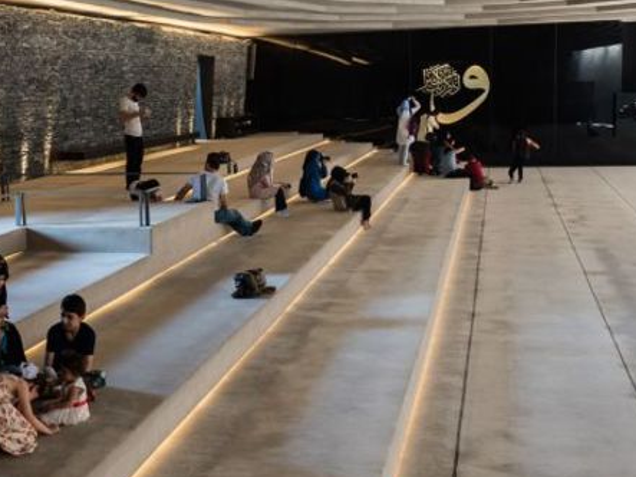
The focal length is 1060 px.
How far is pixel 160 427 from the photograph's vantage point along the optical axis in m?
5.57

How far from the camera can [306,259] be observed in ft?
34.5

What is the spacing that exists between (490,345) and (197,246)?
323cm

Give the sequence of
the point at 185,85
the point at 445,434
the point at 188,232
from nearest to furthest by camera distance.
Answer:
1. the point at 445,434
2. the point at 188,232
3. the point at 185,85

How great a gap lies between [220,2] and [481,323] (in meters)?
10.1

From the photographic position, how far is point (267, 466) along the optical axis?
5395 mm

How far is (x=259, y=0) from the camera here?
18.8 m

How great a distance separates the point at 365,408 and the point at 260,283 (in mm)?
2368

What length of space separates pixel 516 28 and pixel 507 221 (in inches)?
468

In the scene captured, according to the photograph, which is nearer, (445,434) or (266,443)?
(266,443)

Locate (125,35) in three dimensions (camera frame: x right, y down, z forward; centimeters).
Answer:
(-365, -385, 1967)

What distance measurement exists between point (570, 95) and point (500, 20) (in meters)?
3.00

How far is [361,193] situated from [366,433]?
37.1ft

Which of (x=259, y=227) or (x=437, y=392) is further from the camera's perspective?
(x=259, y=227)

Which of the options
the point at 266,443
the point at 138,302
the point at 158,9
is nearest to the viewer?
the point at 266,443

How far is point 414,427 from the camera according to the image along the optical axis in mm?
7000

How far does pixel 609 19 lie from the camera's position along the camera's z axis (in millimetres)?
26540

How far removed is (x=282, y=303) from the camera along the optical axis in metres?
8.97

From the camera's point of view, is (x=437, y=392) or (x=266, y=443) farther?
(x=437, y=392)

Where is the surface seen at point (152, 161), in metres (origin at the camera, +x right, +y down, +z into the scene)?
(-2.96, -1.37, 18.68)

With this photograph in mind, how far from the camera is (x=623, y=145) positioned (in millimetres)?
27614

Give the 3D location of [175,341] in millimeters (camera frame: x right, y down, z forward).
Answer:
(-956, 686, 7034)

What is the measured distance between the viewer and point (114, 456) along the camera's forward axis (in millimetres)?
4838
